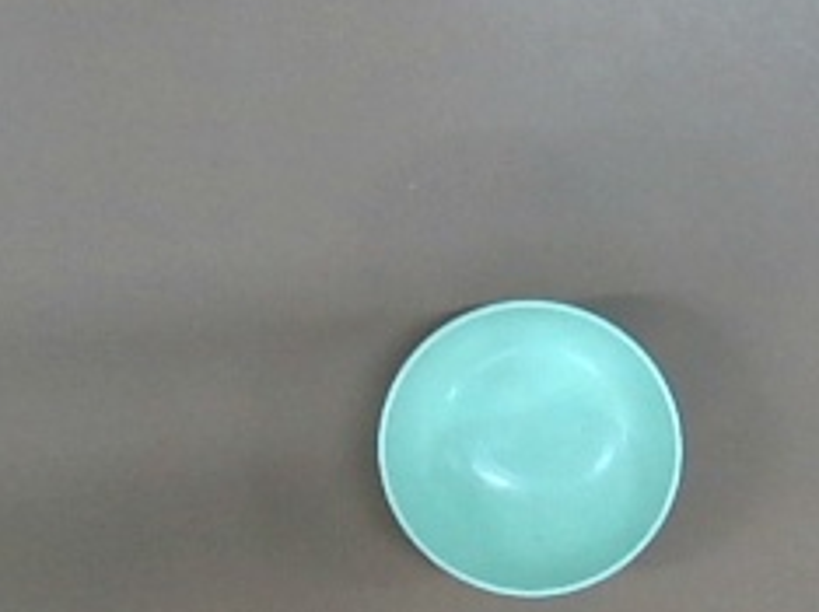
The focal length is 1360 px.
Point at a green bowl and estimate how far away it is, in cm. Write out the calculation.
Location: (533, 445)
Edges: (379, 449), (680, 449)
Span in pixels = 680 - 379 = 301 px
Physical span: about 13.8 cm
Distance = focal length * physical span / span in pixels = 1360 * 13.8 / 301 = 62.4 cm
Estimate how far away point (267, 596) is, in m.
0.653
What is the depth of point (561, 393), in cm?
63.2
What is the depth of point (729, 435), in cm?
63.9
